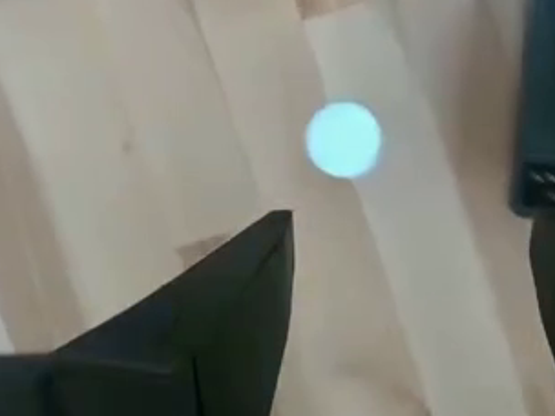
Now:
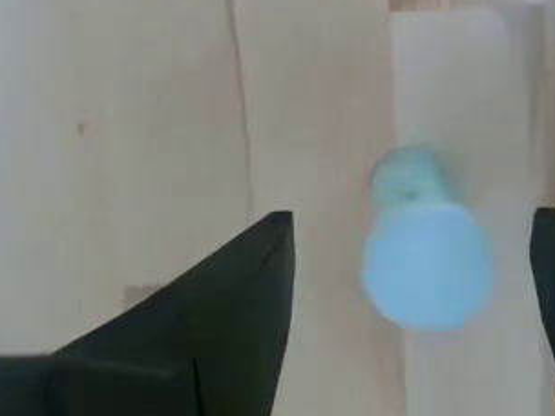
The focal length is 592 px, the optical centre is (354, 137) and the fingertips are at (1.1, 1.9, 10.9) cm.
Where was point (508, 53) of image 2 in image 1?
[381, 28]
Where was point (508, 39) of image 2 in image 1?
[379, 19]
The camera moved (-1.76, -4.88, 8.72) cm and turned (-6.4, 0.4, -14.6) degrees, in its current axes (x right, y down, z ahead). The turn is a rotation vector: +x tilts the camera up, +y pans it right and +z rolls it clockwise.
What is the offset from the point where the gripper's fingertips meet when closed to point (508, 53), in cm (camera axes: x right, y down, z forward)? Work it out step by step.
Same point in image 1: (381, 28)
Lens distortion: small
Corrected for the turn = (381, 28) rotated by (6.4, -0.4, 14.6) degrees = (413, -31)
Parallax in x = 413 − 508 = -95 px
Pixels from centre = 413 − 354 = 59 px
Depth = (focal length × move right − pixels from centre × move ahead) / parallax = (592 × (-1.76) − 59 × 8.72) / (-95) = (-1041.92 − 514.48) / (-95) = -1556.4 / (-95) = 16.4 cm
Right of the camera = (x − centre x) × depth / focal length = (508 − 354) × 16.4 / 592 = 4.3 cm
Down from the camera = (y − centre y) × depth / focal length = (53 − 137) × 16.4 / 592 = -2.3 cm
From the fingertips = (right, down, depth) − fingertips = (4.3, -2.3, 16.4) − (1.1, 1.9, 10.9) = (3.2, -4.2, 5.5) cm
Would the fingertips close on that exact spot? no
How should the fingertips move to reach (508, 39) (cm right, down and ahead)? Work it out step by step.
Same point in image 1: (379, 19)
Lens distortion: small
Corrected for the turn = (379, 19) rotated by (6.4, -0.4, 14.6) degrees = (414, -41)
Parallax in x = 414 − 508 = -94 px
Pixels from centre = 414 − 354 = 60 px
Depth = (focal length × move right − pixels from centre × move ahead) / parallax = (592 × (-1.76) − 60 × 8.72) / (-94) = (-1041.92 − 523.2) / (-94) = -1565.12 / (-94) = 16.7 cm
Right of the camera = (x − centre x) × depth / focal length = (508 − 354) × 16.7 / 592 = 4.3 cm
Down from the camera = (y − centre y) × depth / focal length = (39 − 137) × 16.7 / 592 = -2.8 cm
From the fingertips = (right, down, depth) − fingertips = (4.3, -2.8, 16.7) − (1.1, 1.9, 10.9) = (3.2, -4.7, 5.8) cm
Would the fingertips close on that exact spot? no
